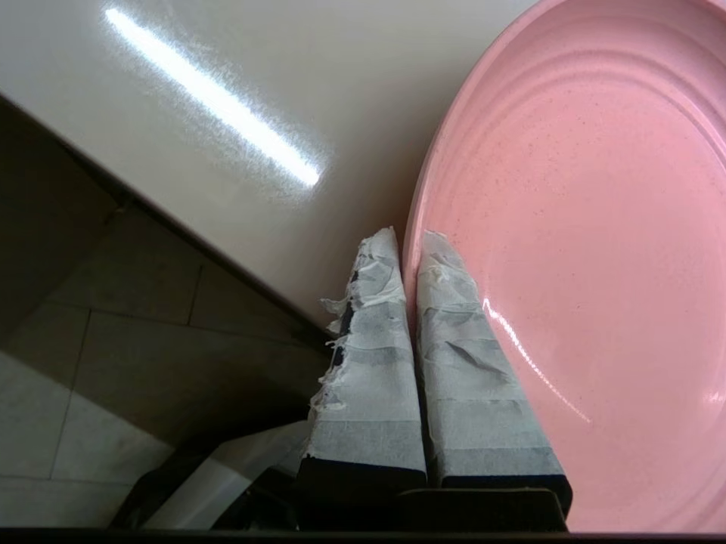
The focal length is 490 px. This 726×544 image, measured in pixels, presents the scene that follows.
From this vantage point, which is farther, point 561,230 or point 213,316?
point 213,316

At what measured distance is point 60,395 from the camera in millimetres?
907

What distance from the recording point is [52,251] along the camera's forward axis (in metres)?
0.655

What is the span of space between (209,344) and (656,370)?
3.092 feet

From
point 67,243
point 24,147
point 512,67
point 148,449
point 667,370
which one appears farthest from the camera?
point 148,449

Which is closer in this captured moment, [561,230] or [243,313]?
[561,230]

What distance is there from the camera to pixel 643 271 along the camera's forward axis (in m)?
0.174

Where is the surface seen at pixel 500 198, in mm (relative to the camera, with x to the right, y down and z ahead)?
(44, -23, 157)

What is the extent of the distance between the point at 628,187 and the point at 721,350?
0.075 meters

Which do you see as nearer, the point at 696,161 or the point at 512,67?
the point at 512,67

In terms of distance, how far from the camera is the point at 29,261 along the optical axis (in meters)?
0.594

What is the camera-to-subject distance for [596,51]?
155 mm

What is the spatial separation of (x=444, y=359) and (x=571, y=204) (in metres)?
0.098

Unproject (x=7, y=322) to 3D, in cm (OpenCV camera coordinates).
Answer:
(-56.0, 7.9, 76.8)

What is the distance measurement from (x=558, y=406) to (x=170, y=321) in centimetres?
93.6

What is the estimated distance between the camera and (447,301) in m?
0.106

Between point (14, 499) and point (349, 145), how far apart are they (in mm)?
1059

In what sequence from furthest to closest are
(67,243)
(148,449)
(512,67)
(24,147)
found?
1. (148,449)
2. (67,243)
3. (24,147)
4. (512,67)

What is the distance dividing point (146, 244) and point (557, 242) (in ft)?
3.078

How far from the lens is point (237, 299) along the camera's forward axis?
3.376ft

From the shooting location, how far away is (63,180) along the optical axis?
18.98 inches

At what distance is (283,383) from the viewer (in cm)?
106.6

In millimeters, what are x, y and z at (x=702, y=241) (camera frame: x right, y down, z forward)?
(126, -11, 181)
